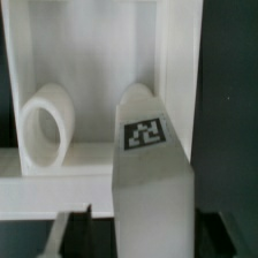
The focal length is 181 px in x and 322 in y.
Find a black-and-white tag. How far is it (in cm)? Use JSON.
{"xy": [145, 134], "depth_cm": 9.4}
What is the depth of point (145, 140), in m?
0.09
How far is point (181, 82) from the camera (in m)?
0.12
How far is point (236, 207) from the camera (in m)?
0.18
